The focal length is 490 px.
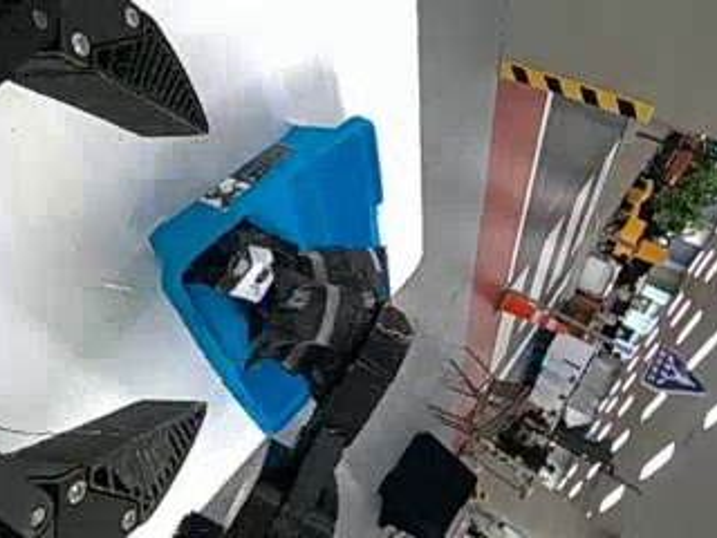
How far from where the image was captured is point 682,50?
192.2cm

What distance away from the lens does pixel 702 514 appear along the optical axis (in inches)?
178.73

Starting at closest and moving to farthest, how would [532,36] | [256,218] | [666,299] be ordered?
[256,218]
[532,36]
[666,299]

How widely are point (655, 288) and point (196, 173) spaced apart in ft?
34.49

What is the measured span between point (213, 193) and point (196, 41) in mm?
117

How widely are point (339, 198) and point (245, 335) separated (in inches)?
7.16

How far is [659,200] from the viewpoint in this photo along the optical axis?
9374mm

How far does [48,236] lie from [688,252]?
1114.2 centimetres

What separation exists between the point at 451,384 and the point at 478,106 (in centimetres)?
324.6

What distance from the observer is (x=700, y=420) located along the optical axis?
18.304 ft

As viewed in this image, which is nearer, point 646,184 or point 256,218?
point 256,218

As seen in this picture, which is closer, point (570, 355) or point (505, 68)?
point (505, 68)

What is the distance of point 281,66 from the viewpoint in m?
0.43

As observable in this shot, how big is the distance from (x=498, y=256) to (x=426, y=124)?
229.2cm

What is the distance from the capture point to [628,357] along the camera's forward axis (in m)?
8.31

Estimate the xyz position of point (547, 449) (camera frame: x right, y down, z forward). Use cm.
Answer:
(295.8, 282.1, 742.3)

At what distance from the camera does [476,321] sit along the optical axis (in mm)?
4684

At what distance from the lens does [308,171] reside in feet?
1.67

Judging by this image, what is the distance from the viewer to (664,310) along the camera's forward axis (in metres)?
8.88

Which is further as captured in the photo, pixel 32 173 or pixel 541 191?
pixel 541 191

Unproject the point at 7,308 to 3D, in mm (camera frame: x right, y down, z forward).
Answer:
(-240, 27, 341)

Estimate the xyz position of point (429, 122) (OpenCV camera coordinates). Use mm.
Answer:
(335, -693, 2270)

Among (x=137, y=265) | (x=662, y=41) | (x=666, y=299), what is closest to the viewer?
(x=137, y=265)
